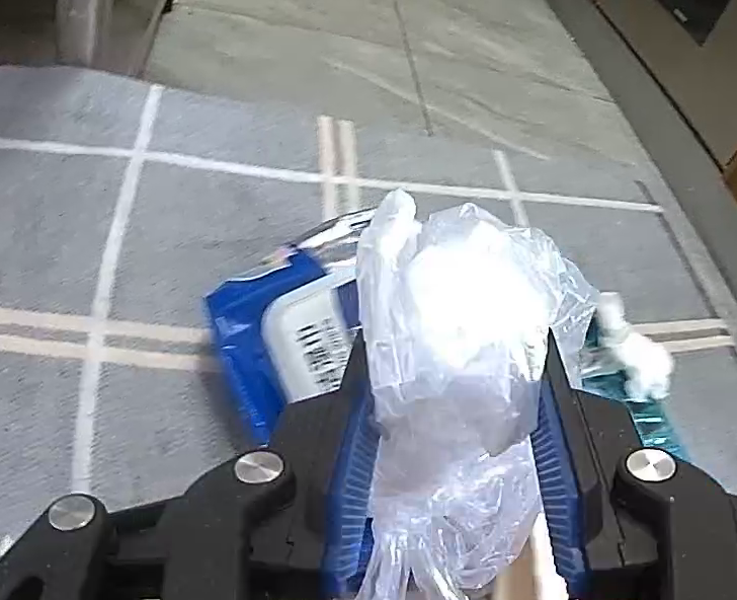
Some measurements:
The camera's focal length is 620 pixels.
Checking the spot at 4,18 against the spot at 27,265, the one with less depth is the spot at 27,265.
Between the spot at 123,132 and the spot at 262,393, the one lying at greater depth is the spot at 123,132.
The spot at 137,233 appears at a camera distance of two hundred ninety-nine millimetres.
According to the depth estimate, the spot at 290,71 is eight hundred forty-four millimetres from the camera.
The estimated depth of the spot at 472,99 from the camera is nine hundred forty-four millimetres.
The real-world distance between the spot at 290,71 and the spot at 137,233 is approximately six hundred eighteen millimetres.
